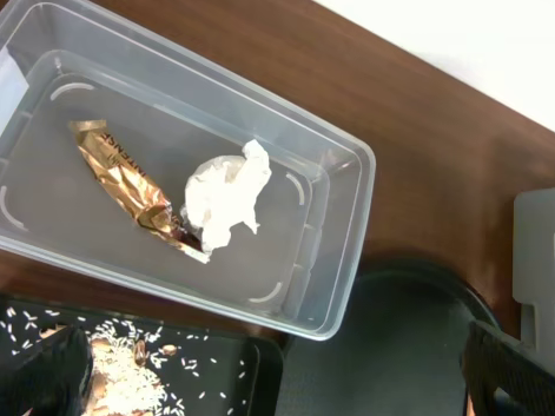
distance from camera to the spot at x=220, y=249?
0.393 meters
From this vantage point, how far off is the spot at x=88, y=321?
0.335 meters
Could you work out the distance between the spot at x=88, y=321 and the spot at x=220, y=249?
0.135 meters
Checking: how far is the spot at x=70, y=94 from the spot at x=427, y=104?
0.460 meters
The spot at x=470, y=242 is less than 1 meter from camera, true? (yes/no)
Yes
